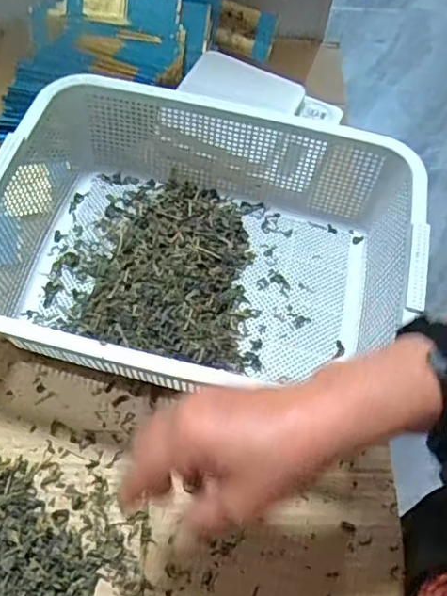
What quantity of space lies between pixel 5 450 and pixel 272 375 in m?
0.229

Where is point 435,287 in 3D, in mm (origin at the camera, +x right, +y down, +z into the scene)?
(524, -25, 1456)

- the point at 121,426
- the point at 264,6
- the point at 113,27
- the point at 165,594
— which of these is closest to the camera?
the point at 165,594

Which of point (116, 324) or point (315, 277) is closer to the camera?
point (116, 324)

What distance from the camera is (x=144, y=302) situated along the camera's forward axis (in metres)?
0.505

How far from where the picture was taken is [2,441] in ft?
1.555

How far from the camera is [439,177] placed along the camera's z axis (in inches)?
68.20

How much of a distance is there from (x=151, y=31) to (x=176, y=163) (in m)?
0.173

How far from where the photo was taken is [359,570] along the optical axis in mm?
443

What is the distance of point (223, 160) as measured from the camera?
59.1 cm

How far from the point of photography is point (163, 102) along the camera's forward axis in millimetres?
540

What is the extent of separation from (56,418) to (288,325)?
0.217 metres

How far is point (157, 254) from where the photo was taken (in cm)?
53.3

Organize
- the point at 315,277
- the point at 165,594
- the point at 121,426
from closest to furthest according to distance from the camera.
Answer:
the point at 165,594 < the point at 121,426 < the point at 315,277

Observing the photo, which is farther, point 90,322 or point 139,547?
point 90,322

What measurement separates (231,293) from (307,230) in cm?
11.4

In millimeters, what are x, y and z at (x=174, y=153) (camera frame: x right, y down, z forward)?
(-49, -145, 594)

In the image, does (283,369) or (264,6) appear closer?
(283,369)

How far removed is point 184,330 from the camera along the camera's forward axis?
501 mm

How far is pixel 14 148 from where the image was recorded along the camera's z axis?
49.4 cm

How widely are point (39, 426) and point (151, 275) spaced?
158 millimetres

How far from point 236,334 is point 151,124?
0.219 metres

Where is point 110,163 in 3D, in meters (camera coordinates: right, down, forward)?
(-0.116, -0.138, 0.604)
